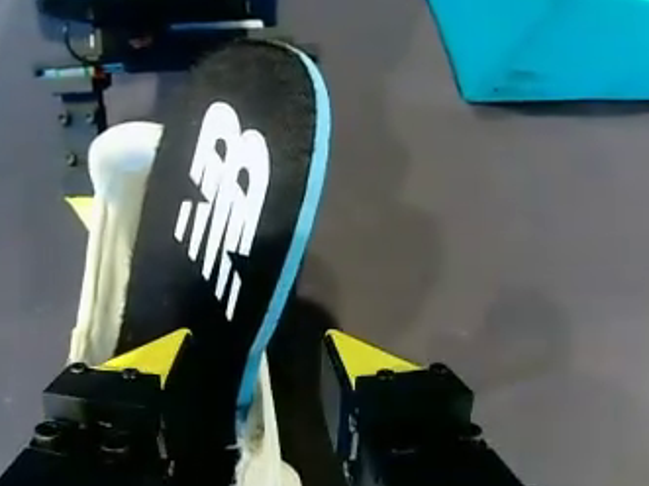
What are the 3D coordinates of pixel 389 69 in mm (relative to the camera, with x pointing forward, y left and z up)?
(270, -49, 120)

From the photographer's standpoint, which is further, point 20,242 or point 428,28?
point 428,28

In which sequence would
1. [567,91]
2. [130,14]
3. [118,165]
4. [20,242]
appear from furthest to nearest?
[567,91] → [20,242] → [118,165] → [130,14]

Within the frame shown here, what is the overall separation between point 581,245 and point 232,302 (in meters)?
0.268

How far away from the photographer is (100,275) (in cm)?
15.1

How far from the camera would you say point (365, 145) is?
259 mm

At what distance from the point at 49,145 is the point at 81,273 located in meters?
0.095

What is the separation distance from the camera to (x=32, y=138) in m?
0.233

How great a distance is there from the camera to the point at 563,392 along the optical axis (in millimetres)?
252

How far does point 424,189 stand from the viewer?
259 mm

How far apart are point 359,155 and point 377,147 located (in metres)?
0.013

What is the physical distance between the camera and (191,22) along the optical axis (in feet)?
0.464

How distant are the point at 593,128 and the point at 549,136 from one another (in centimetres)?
5.5

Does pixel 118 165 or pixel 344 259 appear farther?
pixel 344 259

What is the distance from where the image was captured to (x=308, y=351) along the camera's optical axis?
237 mm

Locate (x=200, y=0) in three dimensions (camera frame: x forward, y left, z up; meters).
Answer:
(0.108, 0.037, 0.075)

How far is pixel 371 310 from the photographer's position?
9.64 inches

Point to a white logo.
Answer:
[218, 206]
